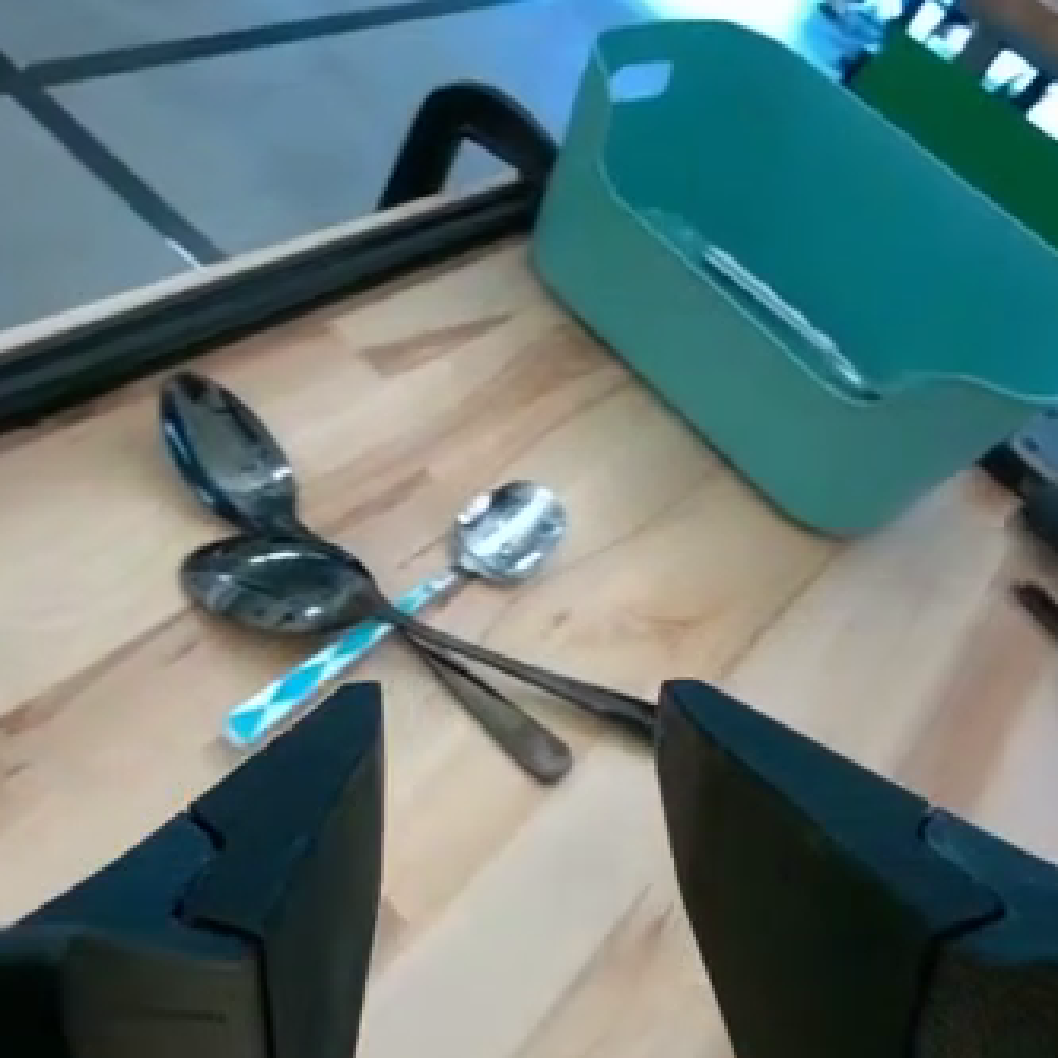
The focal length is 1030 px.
Tell me how far into the scene the dark-handled spoon at (287,586) sits, measured from the camera.
Options: 363 mm | 1574 mm | 755 mm
363 mm
What does the teal tub measure across?
Options: 244 mm | 151 mm
244 mm
depth check: the light blue handle vs the teal tub, which is farther
Options: the teal tub | the light blue handle
the teal tub
